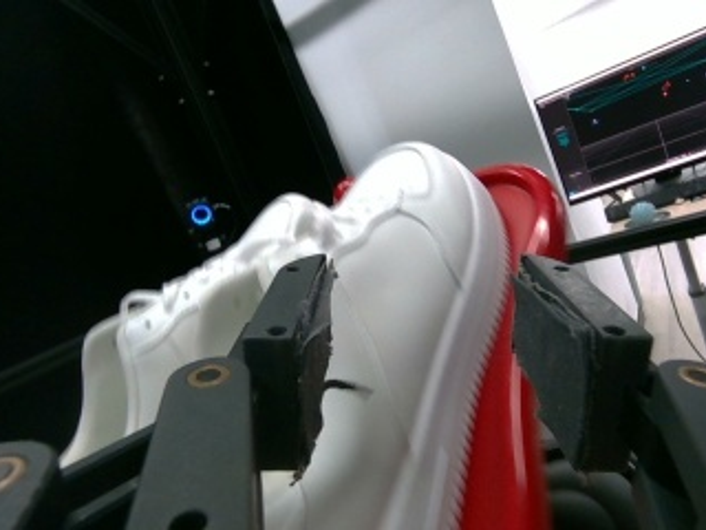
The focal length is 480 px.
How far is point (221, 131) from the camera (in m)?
1.546
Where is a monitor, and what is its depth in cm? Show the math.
Location: (682, 104)
Edges: (645, 54), (684, 164)
Span in pixels = sqrt((684 - 645)^2 + (164 - 54)^2) = 117 px
Physical span ≈ 34.7 cm
Depth = focal length * physical span / span in pixels = 480 * 34.7 / 117 = 142.4 cm
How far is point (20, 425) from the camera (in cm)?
97.7
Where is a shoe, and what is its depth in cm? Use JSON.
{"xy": [418, 257], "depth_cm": 21.8}
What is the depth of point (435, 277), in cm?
21.5
